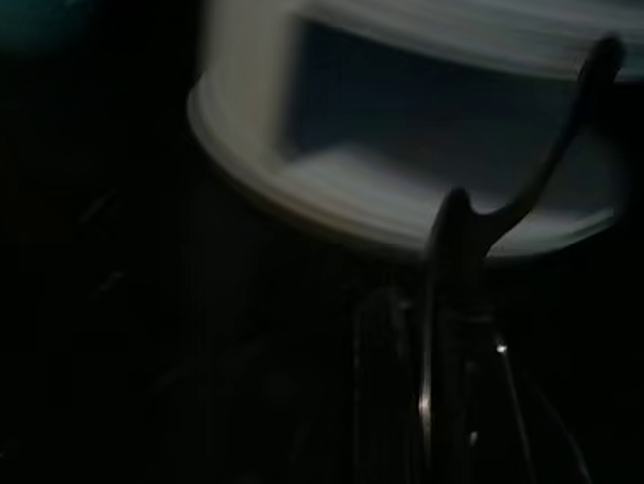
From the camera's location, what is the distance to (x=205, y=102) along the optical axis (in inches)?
13.07

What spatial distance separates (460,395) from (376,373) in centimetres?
1.0

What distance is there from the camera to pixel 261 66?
292 millimetres

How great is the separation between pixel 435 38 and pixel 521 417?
18.6 cm

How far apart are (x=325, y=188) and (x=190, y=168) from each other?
6.3 cm

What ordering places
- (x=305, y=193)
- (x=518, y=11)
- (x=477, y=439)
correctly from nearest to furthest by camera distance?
1. (x=477, y=439)
2. (x=518, y=11)
3. (x=305, y=193)

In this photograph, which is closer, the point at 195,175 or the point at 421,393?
the point at 421,393

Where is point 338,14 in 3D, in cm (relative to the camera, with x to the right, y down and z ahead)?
(0.6, -8.5, 25.3)

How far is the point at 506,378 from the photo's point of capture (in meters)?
0.082

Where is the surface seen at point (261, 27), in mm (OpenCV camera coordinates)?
(-25, -89, 283)

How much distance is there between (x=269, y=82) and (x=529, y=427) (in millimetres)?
238

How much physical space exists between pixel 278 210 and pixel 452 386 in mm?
230

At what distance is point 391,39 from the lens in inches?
9.97

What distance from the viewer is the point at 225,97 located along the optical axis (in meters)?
0.316

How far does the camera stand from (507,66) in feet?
0.775

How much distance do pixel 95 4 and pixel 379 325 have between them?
0.354m

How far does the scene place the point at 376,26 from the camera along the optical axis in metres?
0.248

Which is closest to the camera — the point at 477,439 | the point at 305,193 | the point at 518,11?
the point at 477,439

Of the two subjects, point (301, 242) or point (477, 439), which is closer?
point (477, 439)

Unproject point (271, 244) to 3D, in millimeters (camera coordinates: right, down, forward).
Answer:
(-21, 1, 285)

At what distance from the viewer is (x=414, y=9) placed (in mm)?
232

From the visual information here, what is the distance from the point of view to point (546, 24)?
0.219 m

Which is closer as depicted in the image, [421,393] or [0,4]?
[421,393]
